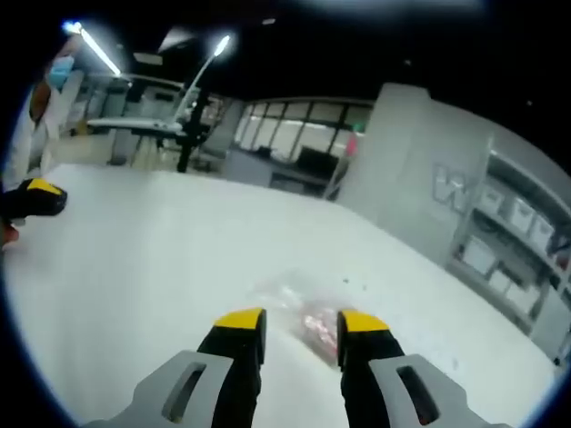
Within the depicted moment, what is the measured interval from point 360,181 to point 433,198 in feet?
3.30

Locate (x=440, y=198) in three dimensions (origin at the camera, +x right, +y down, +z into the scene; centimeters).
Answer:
(185.2, -21.3, 176.8)

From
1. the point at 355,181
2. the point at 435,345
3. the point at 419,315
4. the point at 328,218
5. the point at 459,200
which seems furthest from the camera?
the point at 355,181

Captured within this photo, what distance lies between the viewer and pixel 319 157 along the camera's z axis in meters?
3.45

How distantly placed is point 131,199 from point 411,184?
256.8cm

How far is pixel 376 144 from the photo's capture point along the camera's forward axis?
89.16 inches

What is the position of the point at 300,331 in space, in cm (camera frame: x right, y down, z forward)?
(1.3, 11.3, 16.1)

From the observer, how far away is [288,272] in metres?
0.26

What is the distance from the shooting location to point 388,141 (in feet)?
7.06

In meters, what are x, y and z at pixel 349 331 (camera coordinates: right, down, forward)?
(0.029, 0.054, 0.074)

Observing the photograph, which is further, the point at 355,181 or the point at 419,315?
the point at 355,181

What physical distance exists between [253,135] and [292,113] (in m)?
1.43

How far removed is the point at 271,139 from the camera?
4723 mm

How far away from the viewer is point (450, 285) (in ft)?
1.43

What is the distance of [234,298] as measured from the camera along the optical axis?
0.17m

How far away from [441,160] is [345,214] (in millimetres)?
1973

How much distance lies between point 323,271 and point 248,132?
18.727 ft

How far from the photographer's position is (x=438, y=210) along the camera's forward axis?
1.77 m

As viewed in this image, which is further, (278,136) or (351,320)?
(278,136)

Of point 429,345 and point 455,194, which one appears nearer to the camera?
point 429,345

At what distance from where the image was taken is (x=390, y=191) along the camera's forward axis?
215.1cm

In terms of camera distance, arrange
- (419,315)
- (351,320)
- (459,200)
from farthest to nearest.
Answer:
(459,200) > (419,315) > (351,320)

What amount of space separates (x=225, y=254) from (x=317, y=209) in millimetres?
518
